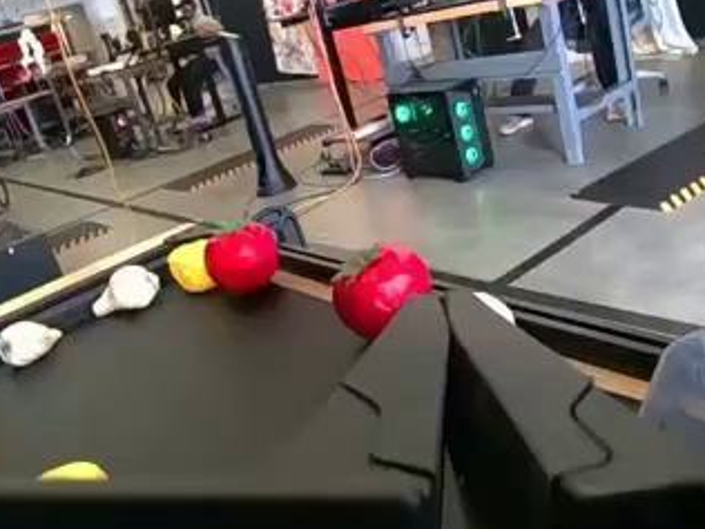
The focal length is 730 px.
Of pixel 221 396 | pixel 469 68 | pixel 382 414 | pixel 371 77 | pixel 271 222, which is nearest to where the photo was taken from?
pixel 382 414

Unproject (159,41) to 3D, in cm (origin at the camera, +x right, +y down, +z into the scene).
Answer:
(-146.0, -168.9, 534.2)

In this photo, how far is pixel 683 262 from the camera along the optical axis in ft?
7.50

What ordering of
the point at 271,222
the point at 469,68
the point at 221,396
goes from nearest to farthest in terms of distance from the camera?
the point at 221,396 < the point at 271,222 < the point at 469,68

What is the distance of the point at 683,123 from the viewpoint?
355.1 cm

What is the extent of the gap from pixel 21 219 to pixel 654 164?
3800 millimetres

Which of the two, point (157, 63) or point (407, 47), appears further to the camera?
point (157, 63)

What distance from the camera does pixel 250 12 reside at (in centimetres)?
512.6

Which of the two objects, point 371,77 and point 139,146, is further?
point 139,146

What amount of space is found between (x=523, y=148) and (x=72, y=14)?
3.48m

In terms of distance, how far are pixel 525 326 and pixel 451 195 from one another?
10.121 feet

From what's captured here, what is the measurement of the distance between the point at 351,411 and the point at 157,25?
5.75 meters

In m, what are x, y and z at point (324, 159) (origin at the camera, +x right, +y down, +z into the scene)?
(-0.172, -0.647, 4.386)

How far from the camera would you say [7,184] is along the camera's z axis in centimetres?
528.9

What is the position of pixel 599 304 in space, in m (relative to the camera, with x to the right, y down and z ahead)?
(0.740, 0.117, 2.171)

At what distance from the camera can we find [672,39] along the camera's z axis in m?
4.04

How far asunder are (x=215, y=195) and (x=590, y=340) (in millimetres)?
3816

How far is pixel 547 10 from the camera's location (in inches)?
127.59

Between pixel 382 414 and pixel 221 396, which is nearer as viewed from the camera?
pixel 382 414

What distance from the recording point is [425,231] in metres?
3.15

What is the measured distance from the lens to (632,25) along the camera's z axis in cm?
405.8

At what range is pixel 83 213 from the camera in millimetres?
4473

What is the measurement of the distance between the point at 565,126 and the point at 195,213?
195.6cm
